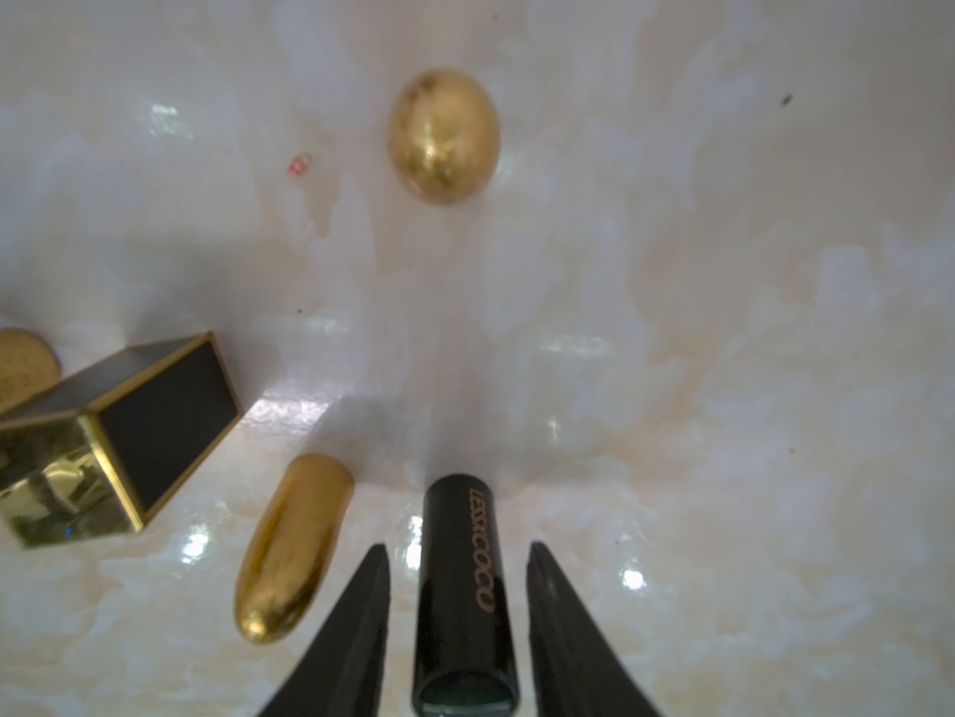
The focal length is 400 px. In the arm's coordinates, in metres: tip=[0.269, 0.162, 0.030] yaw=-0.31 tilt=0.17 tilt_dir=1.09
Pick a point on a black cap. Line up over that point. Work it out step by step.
Black cap: at (461, 578)
Going straight down, the gripper lands at: (459, 572)
Offset right in the picture ≈ -0.001 m
Offset up in the picture ≈ 0.009 m
Picture right, in the arm's axes = (cos(yaw), sin(yaw)) = (cos(-0.31), sin(-0.31)) = (0.952, -0.305)
Picture up, in the arm's axes = (-sin(yaw), cos(yaw)) = (0.305, 0.952)
Move = offset right · picture right + offset up · picture up = -0.001 · (0.952, -0.305) + 0.009 · (0.305, 0.952) = (0.002, 0.009) m
New position = tip + move = (0.269, 0.162) + (0.002, 0.009) = (0.271, 0.171) m
Length of the move = √(0.002² + 0.009²) = 0.009 m
Already lined up (within 0.02 m)? 0.009 < 0.02, so yes
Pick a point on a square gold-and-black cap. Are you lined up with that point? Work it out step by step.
Square gold-and-black cap: at (102, 434)
Going straight down, the gripper lands at: (459, 572)
Offset right in the picture ≈ -0.060 m
Offset up in the picture ≈ 0.044 m
Picture right, in the arm's axes = (cos(yaw), sin(yaw)) = (cos(-0.31), sin(-0.31)) = (0.952, -0.305)
Picture up, in the arm's axes = (-sin(yaw), cos(yaw)) = (0.305, 0.952)
Move = offset right · picture right + offset up · picture up = -0.060 · (0.952, -0.305) + 0.044 · (0.305, 0.952) = (-0.044, 0.060) m
New position = tip + move = (0.269, 0.162) + (-0.044, 0.060) = (0.225, 0.222) m
Length of the move = √((-0.044)² + 0.060²) = 0.074 m
Lined up (within 0.02 m)? 0.074 ≥ 0.02, so no
